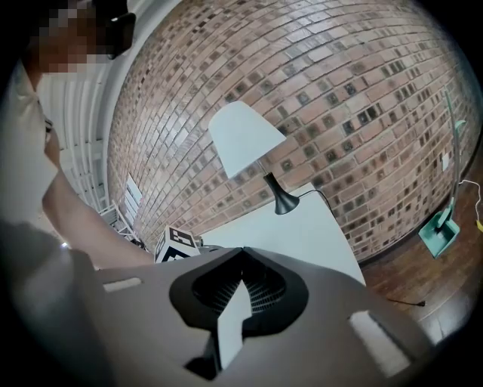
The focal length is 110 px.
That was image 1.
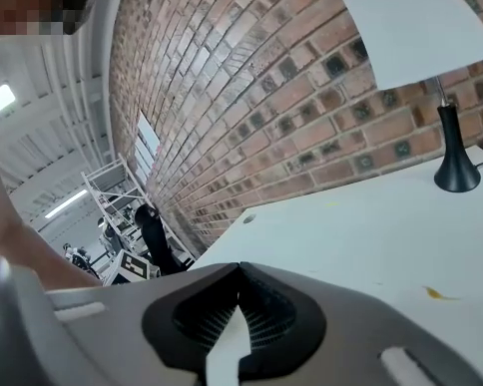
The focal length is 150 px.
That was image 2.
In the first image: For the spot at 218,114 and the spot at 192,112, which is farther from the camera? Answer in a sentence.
The spot at 192,112, it's more distant.

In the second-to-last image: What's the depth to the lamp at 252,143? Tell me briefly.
25.2 cm.

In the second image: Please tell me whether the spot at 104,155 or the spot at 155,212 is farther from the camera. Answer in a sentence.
The spot at 104,155 is deeper.

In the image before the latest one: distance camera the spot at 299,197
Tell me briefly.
Maybe 37.5 cm.

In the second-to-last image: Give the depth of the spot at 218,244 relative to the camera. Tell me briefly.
Somewhere near 46.6 cm.

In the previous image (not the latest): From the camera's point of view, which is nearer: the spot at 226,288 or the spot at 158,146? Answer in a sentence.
The nearer one is the spot at 226,288.

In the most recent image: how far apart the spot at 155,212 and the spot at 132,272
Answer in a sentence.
That's roughly 124.1 cm.

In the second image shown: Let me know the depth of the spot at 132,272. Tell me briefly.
19.5 cm, roughly.

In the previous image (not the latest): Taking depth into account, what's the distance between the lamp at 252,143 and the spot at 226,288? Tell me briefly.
Approximately 26.3 cm.

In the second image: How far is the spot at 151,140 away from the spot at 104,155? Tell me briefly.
Roughly 283.9 cm in a straight line.

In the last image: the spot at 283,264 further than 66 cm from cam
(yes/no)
no

